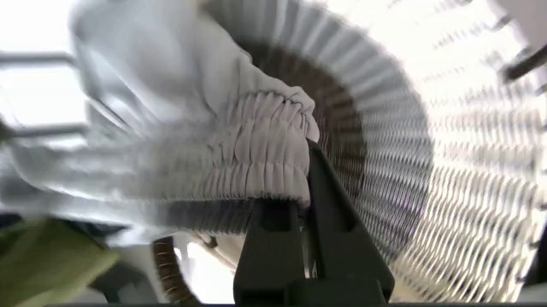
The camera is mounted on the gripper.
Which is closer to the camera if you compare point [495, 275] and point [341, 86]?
point [495, 275]
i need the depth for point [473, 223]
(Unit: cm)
about 34.2 centimetres
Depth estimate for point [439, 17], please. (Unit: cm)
about 27.1 centimetres
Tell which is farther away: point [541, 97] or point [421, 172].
point [421, 172]
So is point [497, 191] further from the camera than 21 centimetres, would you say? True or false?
true
